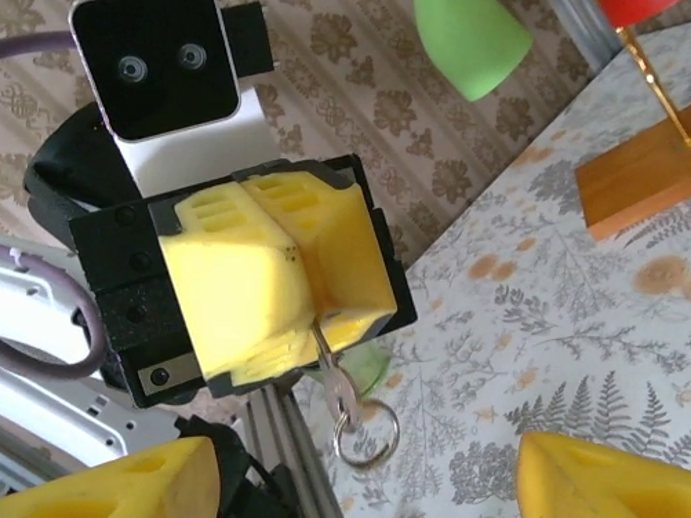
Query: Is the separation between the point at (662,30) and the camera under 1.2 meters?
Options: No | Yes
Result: Yes
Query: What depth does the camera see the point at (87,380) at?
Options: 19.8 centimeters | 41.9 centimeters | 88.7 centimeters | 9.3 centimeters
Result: 41.9 centimeters
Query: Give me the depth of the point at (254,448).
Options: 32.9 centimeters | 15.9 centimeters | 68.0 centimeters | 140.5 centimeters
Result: 68.0 centimeters
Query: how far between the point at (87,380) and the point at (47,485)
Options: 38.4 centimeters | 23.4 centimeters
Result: 38.4 centimeters
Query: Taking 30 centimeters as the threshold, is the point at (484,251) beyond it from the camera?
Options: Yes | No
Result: Yes
